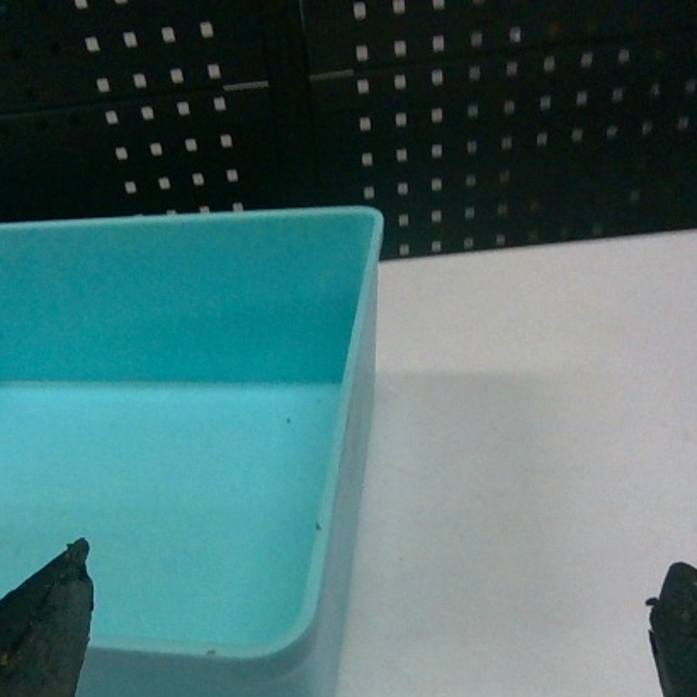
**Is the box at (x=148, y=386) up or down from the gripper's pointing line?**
down

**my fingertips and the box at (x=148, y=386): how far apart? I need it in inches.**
13.3

